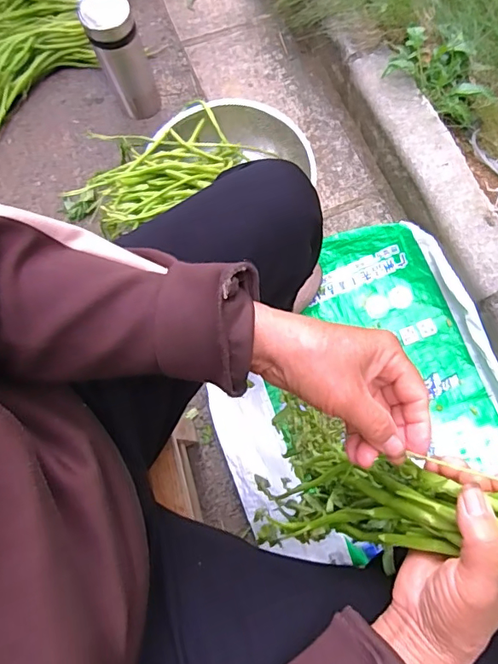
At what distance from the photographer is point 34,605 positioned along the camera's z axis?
25.4 cm

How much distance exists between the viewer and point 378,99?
31.86 inches

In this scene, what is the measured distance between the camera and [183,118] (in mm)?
862

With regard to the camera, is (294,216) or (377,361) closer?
(377,361)

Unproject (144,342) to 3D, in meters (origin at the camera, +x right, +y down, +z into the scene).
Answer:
(-0.061, 0.001, 0.312)

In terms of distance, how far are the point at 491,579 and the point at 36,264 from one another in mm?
317

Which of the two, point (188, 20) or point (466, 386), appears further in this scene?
point (188, 20)

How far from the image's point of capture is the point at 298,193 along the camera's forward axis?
443 mm

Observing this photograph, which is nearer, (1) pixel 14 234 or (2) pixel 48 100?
(1) pixel 14 234

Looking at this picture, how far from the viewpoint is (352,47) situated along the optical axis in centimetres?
84.0

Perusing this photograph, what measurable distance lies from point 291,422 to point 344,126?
1.974ft

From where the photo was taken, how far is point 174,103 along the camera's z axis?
987 millimetres

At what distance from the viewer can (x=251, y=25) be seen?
39.92 inches

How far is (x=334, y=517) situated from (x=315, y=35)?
881 millimetres

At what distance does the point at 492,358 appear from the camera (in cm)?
76.7

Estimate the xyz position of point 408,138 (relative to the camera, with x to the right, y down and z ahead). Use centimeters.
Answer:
(28.5, -34.8, 78.5)

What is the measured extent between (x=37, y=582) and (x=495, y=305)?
690 millimetres

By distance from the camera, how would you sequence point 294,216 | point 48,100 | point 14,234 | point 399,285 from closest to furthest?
point 14,234, point 294,216, point 399,285, point 48,100

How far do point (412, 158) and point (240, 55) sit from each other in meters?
0.481

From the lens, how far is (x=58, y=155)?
0.969 meters

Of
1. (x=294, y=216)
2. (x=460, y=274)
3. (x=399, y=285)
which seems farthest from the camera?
(x=399, y=285)

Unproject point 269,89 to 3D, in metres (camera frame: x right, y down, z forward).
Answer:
(0.050, -0.526, 0.972)

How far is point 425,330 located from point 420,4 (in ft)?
2.074
